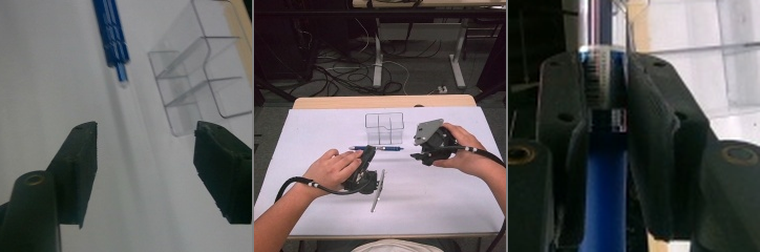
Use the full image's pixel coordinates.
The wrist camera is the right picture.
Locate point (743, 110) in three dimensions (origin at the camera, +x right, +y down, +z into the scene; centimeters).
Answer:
(6.7, -1.0, 28.2)

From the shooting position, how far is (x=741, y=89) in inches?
10.99

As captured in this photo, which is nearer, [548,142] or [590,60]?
[548,142]

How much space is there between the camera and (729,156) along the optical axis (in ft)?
0.251

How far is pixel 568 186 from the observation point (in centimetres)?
7.8

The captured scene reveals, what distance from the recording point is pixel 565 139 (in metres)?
0.078

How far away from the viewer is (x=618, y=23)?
0.325ft

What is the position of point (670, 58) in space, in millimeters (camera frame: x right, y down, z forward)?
(21, -40, 258)

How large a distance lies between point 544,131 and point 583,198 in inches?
0.57

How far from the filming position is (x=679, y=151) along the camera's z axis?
0.267 ft

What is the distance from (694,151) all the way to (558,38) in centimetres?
177.8

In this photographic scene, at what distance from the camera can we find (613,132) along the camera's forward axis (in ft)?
0.332

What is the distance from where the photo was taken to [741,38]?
0.277 m

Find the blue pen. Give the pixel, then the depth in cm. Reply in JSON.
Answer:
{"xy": [605, 47], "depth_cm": 9.9}

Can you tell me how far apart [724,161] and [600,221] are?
39mm

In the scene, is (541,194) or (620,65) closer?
(541,194)

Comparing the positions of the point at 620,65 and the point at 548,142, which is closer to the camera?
the point at 548,142

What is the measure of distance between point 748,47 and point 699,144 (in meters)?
0.213
